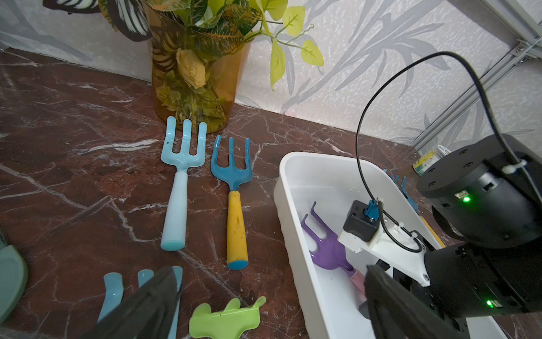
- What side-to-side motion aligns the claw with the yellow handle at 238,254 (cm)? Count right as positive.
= -3.8
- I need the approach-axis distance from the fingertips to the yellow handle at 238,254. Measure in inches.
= 3.8
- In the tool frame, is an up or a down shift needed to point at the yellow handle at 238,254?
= down
